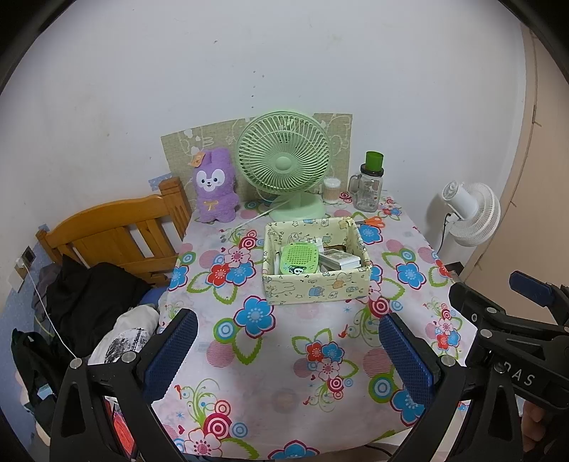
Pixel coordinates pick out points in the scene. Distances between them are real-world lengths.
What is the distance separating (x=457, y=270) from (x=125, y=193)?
2024 millimetres

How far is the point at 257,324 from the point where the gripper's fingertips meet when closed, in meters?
0.308

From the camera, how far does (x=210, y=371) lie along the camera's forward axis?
13.31 inches

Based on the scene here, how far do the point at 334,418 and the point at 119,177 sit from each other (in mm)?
906

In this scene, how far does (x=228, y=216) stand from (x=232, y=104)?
342mm

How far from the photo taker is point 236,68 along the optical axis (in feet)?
1.428

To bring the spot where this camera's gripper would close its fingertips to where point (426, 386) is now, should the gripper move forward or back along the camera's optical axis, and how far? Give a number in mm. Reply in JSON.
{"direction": "back", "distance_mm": 72}

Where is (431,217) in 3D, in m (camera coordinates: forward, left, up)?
(0.903, -0.719, 0.153)

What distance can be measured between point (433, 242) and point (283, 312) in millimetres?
1037

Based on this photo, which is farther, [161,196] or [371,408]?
[161,196]

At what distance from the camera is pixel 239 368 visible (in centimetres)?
34.5

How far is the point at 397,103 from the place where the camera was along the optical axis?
541 millimetres

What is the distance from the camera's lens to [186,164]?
0.611m

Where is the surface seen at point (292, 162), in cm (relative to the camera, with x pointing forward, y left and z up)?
(44.4, -1.2, 18.3)

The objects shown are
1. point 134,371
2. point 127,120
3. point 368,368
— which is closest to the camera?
point 134,371

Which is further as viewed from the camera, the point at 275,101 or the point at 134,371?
the point at 275,101

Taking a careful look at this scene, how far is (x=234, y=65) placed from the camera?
0.429 m

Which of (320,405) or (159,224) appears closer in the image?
(320,405)

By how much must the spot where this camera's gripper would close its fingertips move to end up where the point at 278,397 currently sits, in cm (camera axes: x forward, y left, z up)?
(17.3, 1.3, -21.5)

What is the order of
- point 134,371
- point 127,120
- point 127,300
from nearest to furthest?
point 134,371, point 127,120, point 127,300

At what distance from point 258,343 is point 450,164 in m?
1.002

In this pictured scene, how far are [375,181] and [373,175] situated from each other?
0.87 inches

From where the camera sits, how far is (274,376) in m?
0.333

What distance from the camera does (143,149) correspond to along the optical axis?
0.541 m

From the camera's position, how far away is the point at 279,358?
1.172ft

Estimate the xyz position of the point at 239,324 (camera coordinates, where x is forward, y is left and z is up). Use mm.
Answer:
(411, 94, -153)

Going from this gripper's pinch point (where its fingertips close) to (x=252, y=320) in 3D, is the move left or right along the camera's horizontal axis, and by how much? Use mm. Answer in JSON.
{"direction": "left", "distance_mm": 68}
